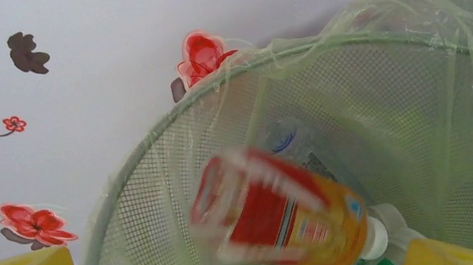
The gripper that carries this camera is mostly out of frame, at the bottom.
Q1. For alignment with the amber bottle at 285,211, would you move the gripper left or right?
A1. Right.

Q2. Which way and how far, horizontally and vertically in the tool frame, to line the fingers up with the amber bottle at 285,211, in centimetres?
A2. Right: 2.8cm, down: 4.3cm.

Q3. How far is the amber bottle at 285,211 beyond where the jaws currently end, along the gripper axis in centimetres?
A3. Around 7.6cm.

